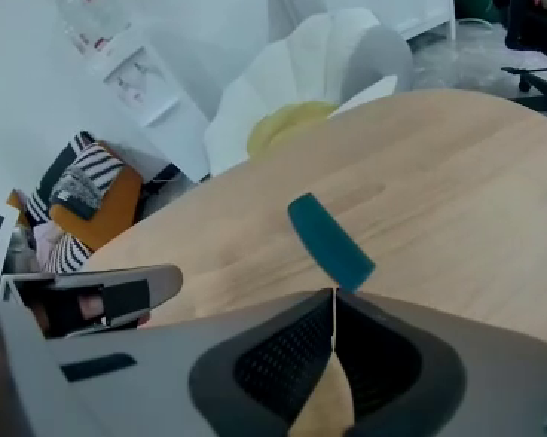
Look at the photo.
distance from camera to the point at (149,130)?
approximately 1042 millimeters
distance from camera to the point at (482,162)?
approximately 149 millimeters
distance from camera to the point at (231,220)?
approximately 290 millimeters
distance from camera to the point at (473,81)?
approximately 688 millimeters
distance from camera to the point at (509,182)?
approximately 127 millimeters
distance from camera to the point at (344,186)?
approximately 226 millimeters
